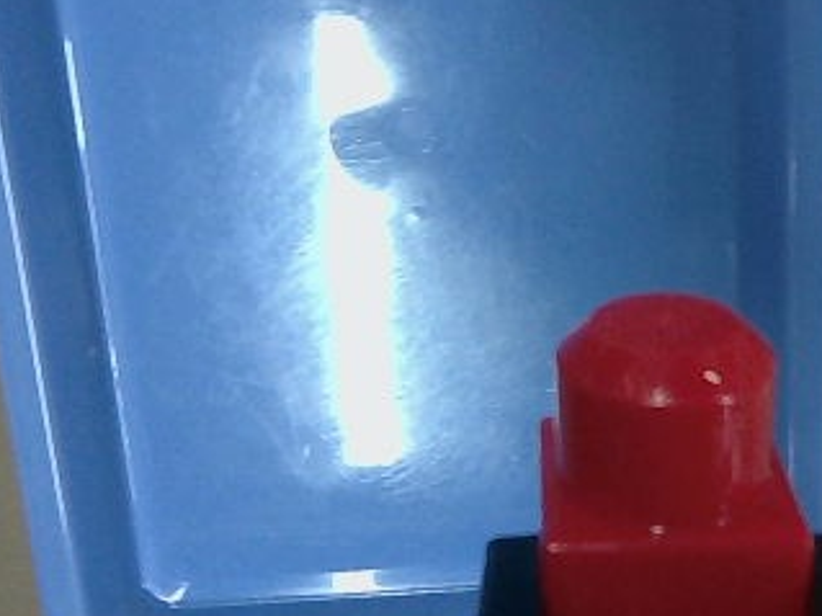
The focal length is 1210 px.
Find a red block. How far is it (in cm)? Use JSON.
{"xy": [678, 542], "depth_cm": 13.4}
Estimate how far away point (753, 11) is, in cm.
39.1
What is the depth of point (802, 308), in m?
0.398
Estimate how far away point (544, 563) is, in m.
0.134
